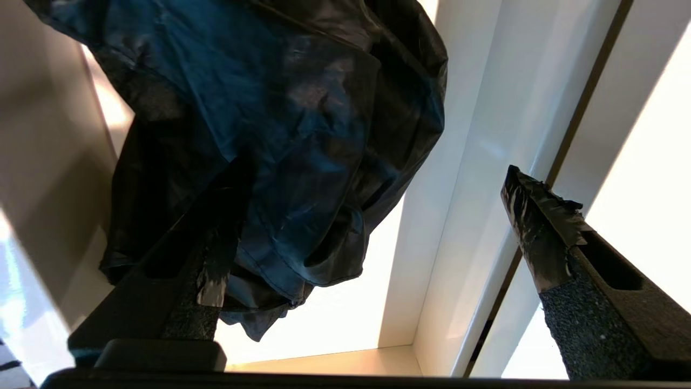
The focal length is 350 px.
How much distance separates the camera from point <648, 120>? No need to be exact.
4 in

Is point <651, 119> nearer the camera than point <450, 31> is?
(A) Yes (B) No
(A)

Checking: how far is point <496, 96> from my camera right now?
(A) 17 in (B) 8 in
(B)

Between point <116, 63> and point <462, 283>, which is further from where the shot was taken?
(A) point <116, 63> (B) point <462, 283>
(B)

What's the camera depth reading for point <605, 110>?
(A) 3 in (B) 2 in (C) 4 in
(C)

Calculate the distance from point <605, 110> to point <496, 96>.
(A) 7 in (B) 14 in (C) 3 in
(C)

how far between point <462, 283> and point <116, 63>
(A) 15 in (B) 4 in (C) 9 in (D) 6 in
(C)

